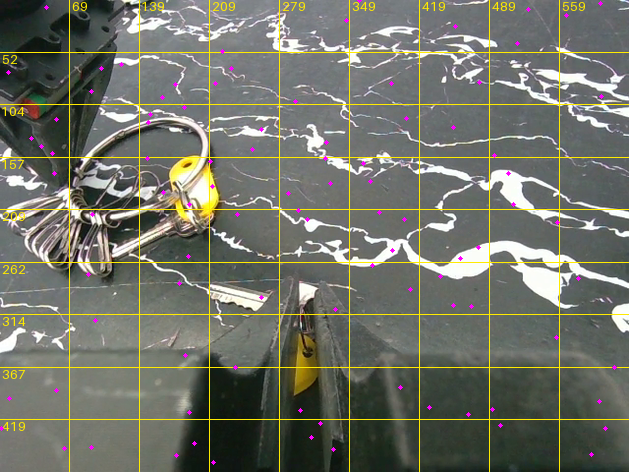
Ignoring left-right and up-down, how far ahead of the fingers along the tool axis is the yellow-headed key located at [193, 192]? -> 6.0 cm
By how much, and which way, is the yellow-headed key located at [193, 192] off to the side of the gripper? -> 5.6 cm to the left
